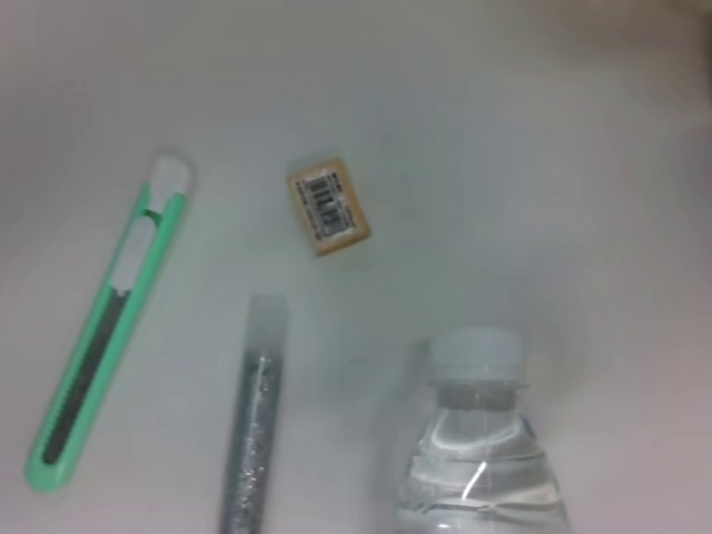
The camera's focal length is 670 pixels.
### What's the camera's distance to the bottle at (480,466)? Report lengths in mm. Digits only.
226

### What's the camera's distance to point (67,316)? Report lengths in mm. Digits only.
248

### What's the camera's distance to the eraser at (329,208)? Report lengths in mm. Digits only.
244

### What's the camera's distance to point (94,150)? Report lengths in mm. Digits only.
257

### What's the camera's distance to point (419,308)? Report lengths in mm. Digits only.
251

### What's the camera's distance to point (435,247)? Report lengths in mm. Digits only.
254

